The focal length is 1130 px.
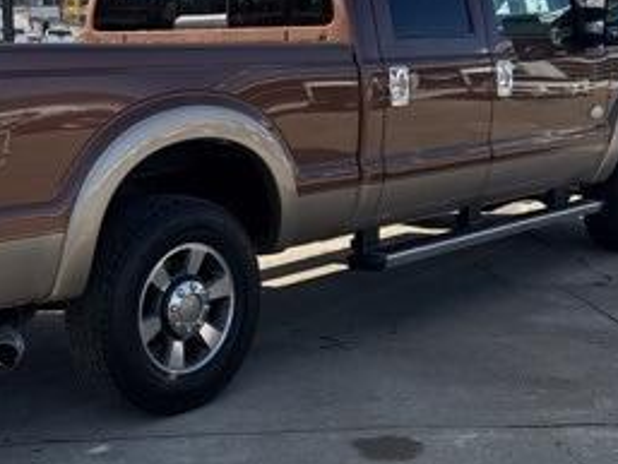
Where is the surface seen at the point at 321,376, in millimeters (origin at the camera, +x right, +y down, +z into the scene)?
(51, 656, 5189)

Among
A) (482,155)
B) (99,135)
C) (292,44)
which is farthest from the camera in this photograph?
(482,155)

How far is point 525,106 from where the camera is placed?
638 centimetres

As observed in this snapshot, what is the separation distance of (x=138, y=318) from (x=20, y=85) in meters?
1.06

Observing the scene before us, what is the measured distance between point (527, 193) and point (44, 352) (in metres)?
2.96

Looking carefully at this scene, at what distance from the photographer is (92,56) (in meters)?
4.01

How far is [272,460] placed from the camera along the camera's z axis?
13.8 feet

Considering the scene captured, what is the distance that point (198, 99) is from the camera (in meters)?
4.43

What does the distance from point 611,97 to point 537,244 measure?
141 centimetres

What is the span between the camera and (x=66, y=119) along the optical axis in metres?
3.97

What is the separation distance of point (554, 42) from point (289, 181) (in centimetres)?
248

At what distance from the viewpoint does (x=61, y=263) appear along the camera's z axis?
4055 mm

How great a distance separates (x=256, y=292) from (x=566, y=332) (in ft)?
6.31

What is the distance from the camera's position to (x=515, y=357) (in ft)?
18.1

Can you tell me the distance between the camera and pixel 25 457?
13.9 ft

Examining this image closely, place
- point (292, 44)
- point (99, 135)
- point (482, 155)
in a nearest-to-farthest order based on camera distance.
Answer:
point (99, 135), point (292, 44), point (482, 155)

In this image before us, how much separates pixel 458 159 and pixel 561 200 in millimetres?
1689

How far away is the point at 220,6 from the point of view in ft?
18.7

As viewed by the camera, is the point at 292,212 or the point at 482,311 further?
the point at 482,311

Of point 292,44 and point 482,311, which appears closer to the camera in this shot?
point 292,44

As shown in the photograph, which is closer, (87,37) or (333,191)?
(333,191)

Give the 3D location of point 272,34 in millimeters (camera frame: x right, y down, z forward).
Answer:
(-174, -943, 5396)

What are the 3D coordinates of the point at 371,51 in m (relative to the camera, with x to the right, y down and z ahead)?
(0.28, -0.83, 5.24)
